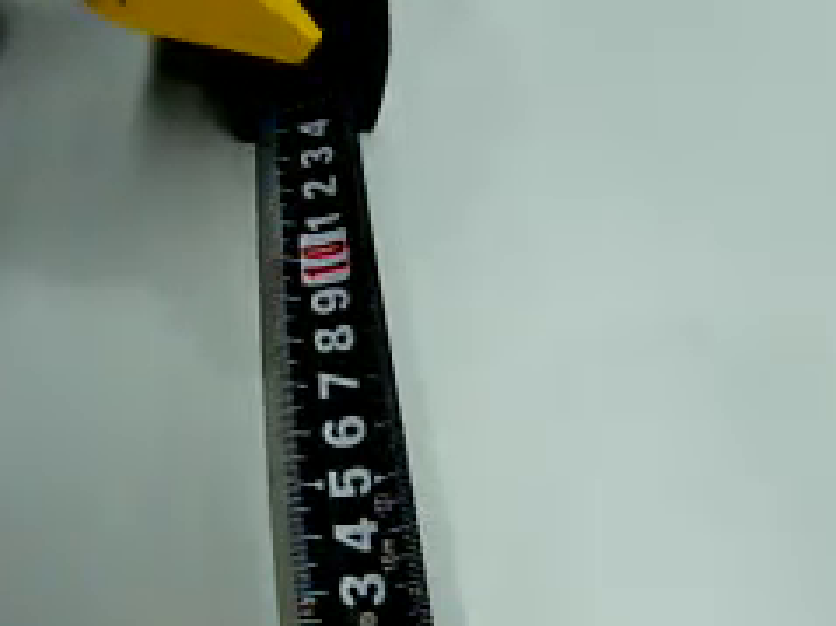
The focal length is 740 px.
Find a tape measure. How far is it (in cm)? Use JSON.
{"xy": [351, 550], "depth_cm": 11.9}
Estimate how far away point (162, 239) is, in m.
0.17
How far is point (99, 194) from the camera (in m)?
0.18
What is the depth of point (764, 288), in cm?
16.2
